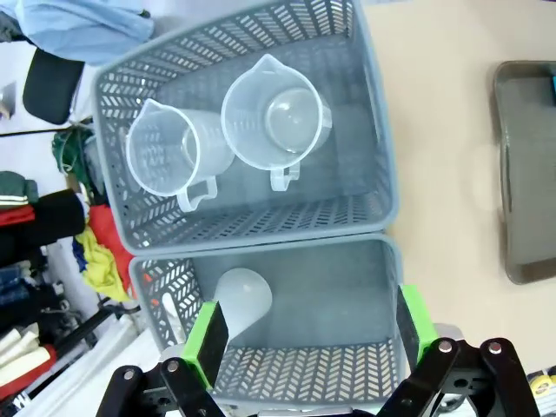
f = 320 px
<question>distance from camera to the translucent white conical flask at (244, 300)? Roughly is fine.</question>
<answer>399 millimeters</answer>
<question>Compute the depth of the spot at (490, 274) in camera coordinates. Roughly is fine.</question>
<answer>365 millimeters</answer>
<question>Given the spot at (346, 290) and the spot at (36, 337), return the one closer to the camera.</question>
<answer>The spot at (346, 290)</answer>
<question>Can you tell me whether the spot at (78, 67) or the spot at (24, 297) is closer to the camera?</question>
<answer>The spot at (24, 297)</answer>
